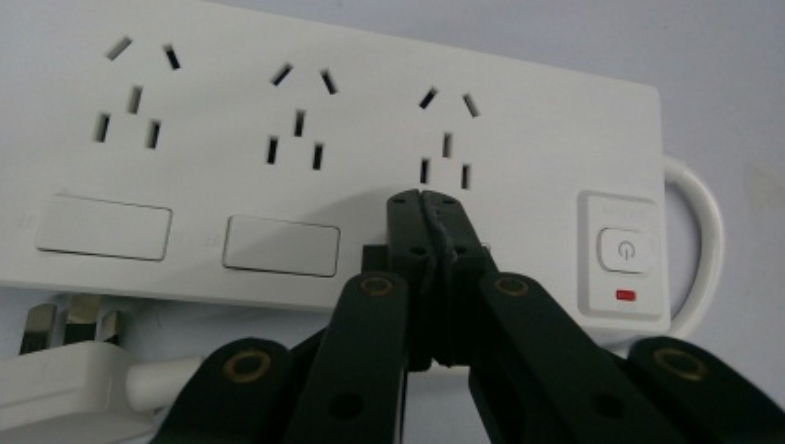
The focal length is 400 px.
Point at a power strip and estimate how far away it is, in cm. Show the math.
Pixel: (219, 130)
Opposite edges: (324, 308), (345, 29)
Span in pixels = √((345 - 324)² + (308 - 29)²) = 280 px
Actual span ≈ 8.4 cm
Distance from the camera = focal length × actual span / span in pixels = 400 × 8.4 / 280 = 12.0 cm
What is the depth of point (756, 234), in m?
0.169
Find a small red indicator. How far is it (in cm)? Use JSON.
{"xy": [624, 295], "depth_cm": 12.2}
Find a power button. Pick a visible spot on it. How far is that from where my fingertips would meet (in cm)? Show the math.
Where the fingertips would meet: pixel (428, 229), depth ≈ 11.2 cm
Power button: pixel (624, 245), depth ≈ 12.5 cm
Forward = object depth - fingertip depth = 12.5 - 11.2 = 1.3 cm
Right of the fingertips ≈ 6.3 cm
Down from the fingertips ≈ 0.5 cm
Straight-line distance = √(forward² + right² + down²) = √(1.3² + 6.3² + 0.5²) = 6.5 cm
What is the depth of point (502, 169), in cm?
12.5
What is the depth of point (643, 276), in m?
0.125
